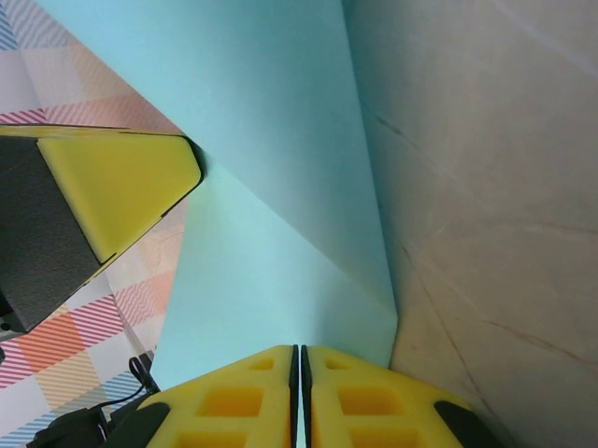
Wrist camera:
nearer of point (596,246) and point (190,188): point (596,246)
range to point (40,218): 0.095 meters
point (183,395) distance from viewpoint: 0.065 meters
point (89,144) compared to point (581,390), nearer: point (581,390)
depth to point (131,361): 0.530 meters
